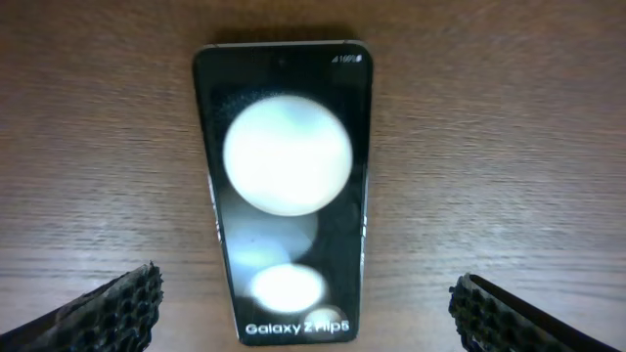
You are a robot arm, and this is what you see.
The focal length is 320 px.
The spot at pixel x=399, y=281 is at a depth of 7.1 inches.
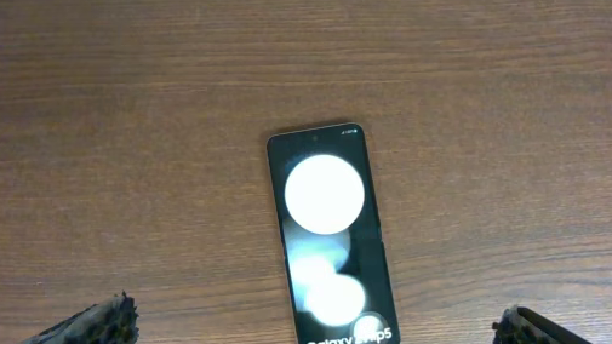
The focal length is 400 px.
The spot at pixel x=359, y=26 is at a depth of 12.0 inches.
